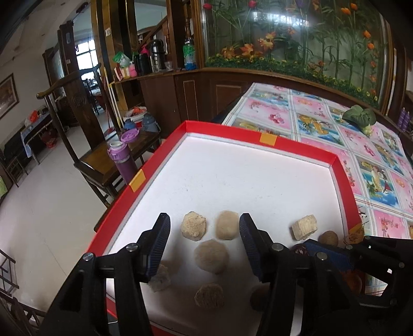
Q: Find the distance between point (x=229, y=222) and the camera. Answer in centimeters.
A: 13.8 centimeters, roughly.
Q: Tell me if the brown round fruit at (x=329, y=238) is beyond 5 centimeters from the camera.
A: Yes.
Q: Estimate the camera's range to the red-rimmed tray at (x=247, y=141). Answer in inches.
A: Looks like 9.3 inches.
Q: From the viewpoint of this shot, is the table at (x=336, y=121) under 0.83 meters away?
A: Yes.
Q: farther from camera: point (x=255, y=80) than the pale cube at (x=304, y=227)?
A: Yes.
